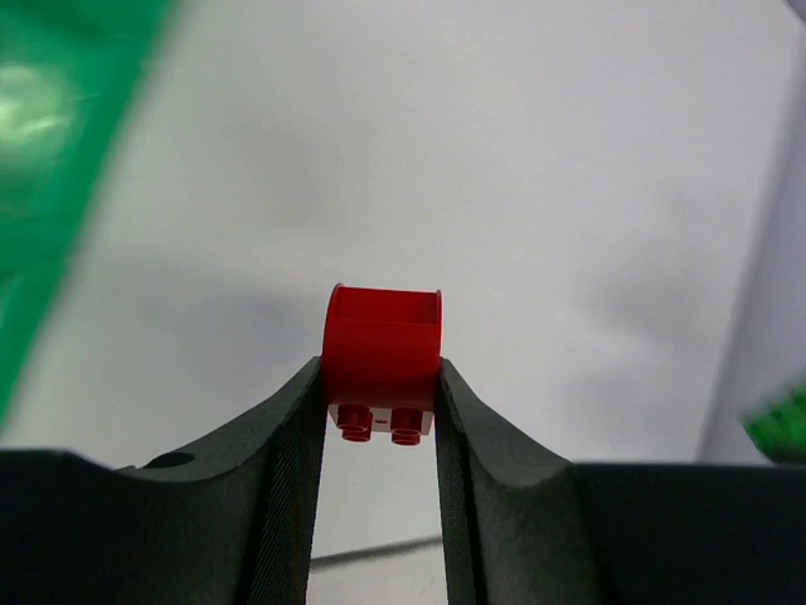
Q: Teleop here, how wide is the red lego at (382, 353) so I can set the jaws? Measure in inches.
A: 1.2 inches
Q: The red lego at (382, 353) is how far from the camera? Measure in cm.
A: 12.9 centimetres
